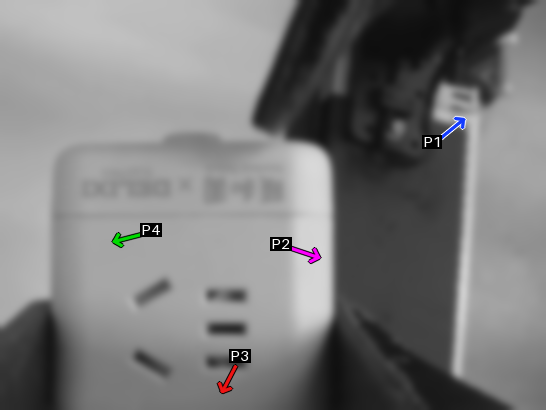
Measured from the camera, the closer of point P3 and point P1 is point P3.
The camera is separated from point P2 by 13.5 cm.
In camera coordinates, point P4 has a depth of 13.0 cm.
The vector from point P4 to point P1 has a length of 46.4 cm.
